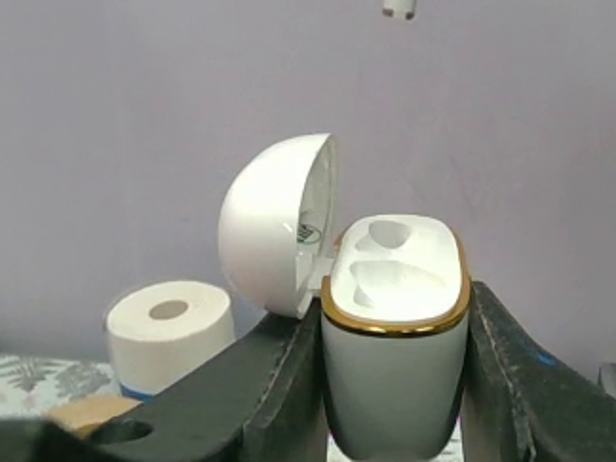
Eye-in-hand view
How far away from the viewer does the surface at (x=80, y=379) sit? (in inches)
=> about 32.0 in
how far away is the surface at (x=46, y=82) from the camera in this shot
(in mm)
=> about 769 mm
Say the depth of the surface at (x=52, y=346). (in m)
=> about 0.905 m
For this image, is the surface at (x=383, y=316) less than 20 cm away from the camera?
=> yes
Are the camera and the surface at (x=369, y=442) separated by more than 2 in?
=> yes
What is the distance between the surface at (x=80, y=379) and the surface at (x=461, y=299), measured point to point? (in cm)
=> about 76.1 cm
